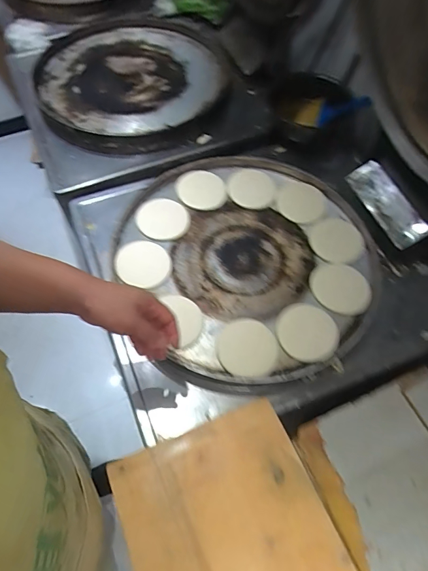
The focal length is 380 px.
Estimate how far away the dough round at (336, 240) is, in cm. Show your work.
Edge pixels: (308, 240), (364, 240)
Actual span ≈ 11.3 cm
Apparent span = 364 − 308 = 56 px
Depth = focal length × actual span ÷ apparent span = 380 × 11.3 ÷ 56 = 76.7 cm
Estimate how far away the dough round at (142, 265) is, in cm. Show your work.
Edge pixels: (113, 265), (171, 265)
Actual span ≈ 11.4 cm
Apparent span = 171 − 113 = 58 px
Depth = focal length × actual span ÷ apparent span = 380 × 11.4 ÷ 58 = 74.7 cm
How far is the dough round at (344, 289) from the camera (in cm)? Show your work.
Edge pixels: (310, 289), (371, 289)
Actual span ≈ 11.6 cm
Apparent span = 371 − 310 = 61 px
Depth = focal length × actual span ÷ apparent span = 380 × 11.6 ÷ 61 = 72.3 cm
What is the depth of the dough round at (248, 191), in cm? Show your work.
Edge pixels: (227, 189), (276, 189)
Actual span ≈ 10.7 cm
Apparent span = 276 − 227 = 49 px
Depth = focal length × actual span ÷ apparent span = 380 × 10.7 ÷ 49 = 83.0 cm
